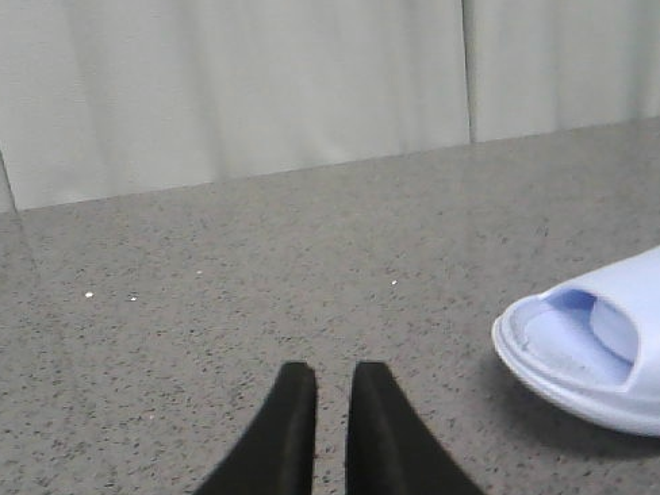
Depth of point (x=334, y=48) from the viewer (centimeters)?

61.2

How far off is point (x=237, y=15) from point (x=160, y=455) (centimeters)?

42.7

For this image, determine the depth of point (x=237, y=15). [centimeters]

60.3

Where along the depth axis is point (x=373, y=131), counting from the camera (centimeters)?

64.8

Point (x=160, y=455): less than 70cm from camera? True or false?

true

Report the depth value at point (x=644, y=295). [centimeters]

29.3

